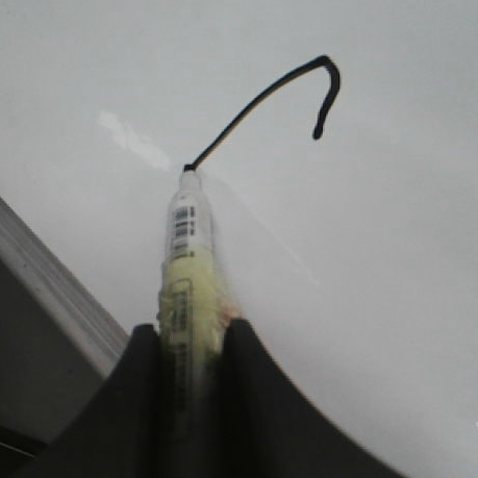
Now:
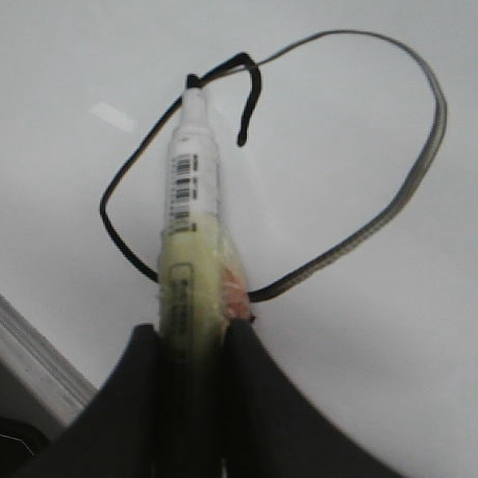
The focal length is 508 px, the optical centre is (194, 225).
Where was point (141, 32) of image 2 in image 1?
[224, 32]
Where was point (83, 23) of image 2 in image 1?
[171, 23]
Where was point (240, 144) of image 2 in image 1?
[312, 134]
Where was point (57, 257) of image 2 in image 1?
[127, 237]
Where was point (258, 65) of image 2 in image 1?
[335, 62]
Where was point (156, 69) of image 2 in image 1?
[237, 65]
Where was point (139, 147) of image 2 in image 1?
[214, 136]
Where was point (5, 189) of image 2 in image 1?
[83, 172]
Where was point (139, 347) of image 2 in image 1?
on the gripper
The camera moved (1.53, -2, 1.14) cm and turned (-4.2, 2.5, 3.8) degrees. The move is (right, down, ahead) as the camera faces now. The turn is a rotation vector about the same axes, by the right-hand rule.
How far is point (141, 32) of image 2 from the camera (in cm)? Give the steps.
Match in image 1: (224, 32)
Lens distortion: small
Without the rotation = (224, 32) rotated by (4.2, -2.5, -3.8) degrees = (188, -13)
Disparity in x = 188 - 141 = 47 px
Pixels from centre = 188 - 194 = -6 px
Depth = (focal length * move right - pixels from centre * move ahead) / disparity = (508 * 1.53 - (-6) * 1.14) / 47 = (777.24 - (-6.84)) / 47 = 784.08 / 47 = 16.7 cm
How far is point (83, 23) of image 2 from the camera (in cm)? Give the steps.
Match in image 1: (171, 23)
Lens distortion: small
Without the rotation = (171, 23) rotated by (4.2, -2.5, -3.8) degrees = (133, -19)
Disparity in x = 133 - 83 = 50 px
Pixels from centre = 133 - 194 = -61 px
Depth = (focal length * move right - pixels from centre * move ahead) / disparity = (508 * 1.53 - (-61) * 1.14) / 50 = (777.24 - (-69.54)) / 50 = 846.78 / 50 = 16.9 cm
